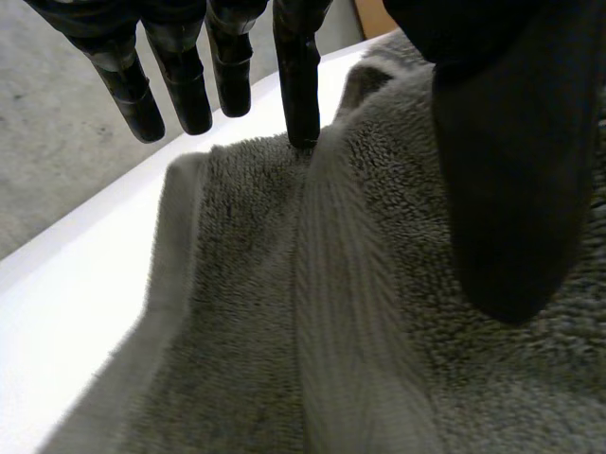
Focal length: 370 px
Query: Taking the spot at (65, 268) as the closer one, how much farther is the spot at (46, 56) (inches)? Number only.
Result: 4.2
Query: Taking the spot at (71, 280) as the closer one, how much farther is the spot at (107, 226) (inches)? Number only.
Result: 3.2
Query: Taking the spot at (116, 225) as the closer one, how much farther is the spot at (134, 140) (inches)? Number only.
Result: 6.2
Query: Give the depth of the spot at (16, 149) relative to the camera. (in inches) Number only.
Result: 20.1
